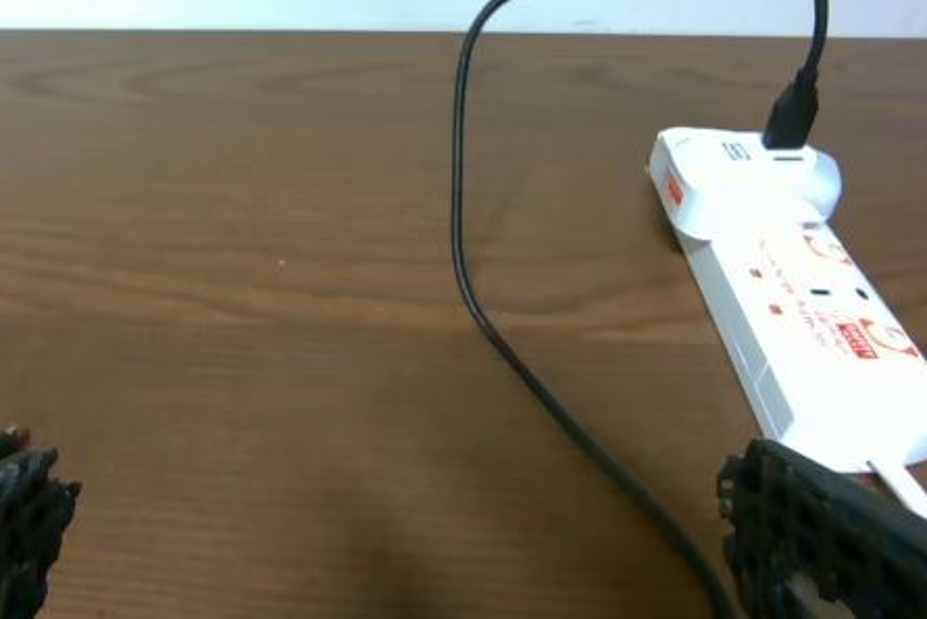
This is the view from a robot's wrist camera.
Suppose the image is a map with north at the top. Is the black plug north of the white adapter?
yes

To get the black plug out of the picture by the longest sideways route, do I slide it left or right?
left

